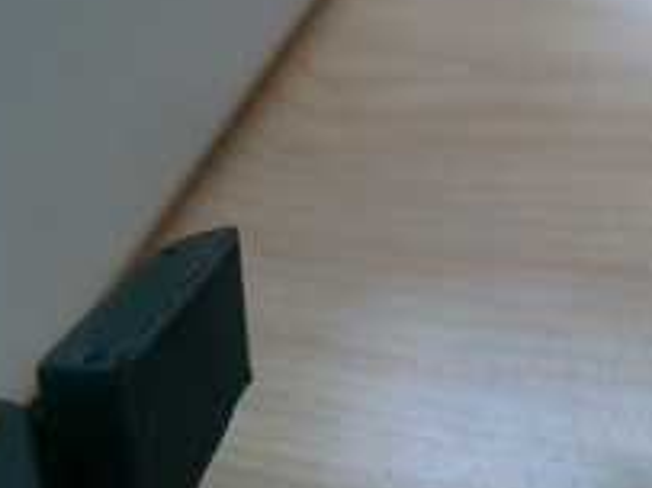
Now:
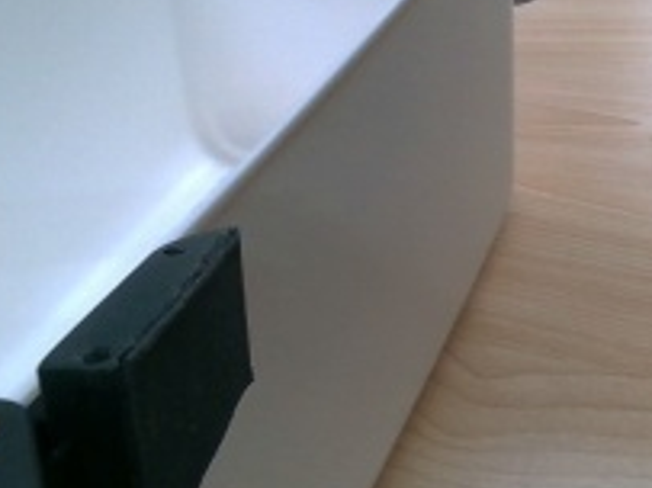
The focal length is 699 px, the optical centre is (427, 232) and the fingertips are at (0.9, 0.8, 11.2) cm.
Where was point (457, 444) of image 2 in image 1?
[295, 165]
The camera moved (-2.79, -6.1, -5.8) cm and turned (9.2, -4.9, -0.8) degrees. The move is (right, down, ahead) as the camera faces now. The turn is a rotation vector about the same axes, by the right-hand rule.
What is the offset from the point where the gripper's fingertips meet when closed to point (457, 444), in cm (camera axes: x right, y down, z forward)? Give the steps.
Match in image 1: (295, 165)
Lens distortion: small
With the camera's turn undone = (295, 165) rotated by (-9.2, 4.9, 0.8) degrees = (357, 276)
Parallax in y = 276 - 444 = -168 px
Pixels from centre = 276 - 232 = 44 px
Depth = (focal length · move down - pixels from centre · move ahead) / parallax = (699 · (-6.1) - 44 · (-5.8)) / (-168) = (-4263.9 - (-255.2)) / (-168) = -4008.7 / (-168) = 23.9 cm
Right of the camera = (x - centre x) · depth / focal length = (457 - 427) · 23.9 / 699 = 1.0 cm
Down from the camera = (y - centre y) · depth / focal length = (444 - 232) · 23.9 / 699 = 7.2 cm
From the fingertips = (right, down, depth) - fingertips = (1.0, 7.2, 23.9) - (0.9, 0.8, 11.2) = (0.1, 6.4, 12.7) cm
Between the fingers? no
